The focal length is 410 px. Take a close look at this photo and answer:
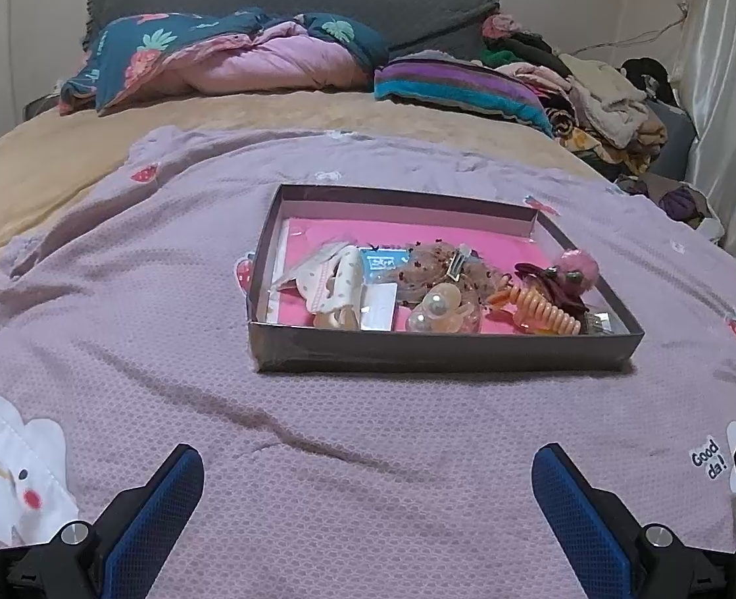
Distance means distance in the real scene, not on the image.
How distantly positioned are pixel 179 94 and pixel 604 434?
1.401 m

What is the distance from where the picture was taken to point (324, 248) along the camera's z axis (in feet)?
1.108

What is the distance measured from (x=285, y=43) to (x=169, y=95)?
1.365 ft

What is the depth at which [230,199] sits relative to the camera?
1.399 feet

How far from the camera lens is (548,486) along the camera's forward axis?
9.4 centimetres

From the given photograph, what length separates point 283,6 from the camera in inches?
63.21

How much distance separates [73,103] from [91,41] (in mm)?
870

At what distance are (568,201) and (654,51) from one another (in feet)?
6.620

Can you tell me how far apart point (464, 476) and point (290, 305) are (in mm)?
179

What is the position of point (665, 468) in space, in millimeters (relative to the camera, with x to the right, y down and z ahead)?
(215, 115, 213)

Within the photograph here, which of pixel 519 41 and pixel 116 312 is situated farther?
pixel 519 41

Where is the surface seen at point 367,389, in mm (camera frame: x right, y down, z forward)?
(0, 55, 246)

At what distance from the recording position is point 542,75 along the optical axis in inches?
58.38

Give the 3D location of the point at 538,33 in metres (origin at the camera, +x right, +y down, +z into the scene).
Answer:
(0.955, -1.539, 1.792)

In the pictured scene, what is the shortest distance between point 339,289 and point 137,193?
324 millimetres

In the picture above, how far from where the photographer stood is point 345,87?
1.275 metres

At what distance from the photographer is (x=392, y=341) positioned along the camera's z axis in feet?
0.802

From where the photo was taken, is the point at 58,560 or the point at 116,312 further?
the point at 116,312

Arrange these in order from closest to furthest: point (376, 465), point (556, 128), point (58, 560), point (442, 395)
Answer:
point (58, 560) → point (376, 465) → point (442, 395) → point (556, 128)

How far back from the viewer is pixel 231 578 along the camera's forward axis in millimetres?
145

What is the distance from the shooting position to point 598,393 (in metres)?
0.267

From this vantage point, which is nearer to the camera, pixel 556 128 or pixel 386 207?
pixel 386 207

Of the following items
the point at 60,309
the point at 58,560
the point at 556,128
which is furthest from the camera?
the point at 556,128
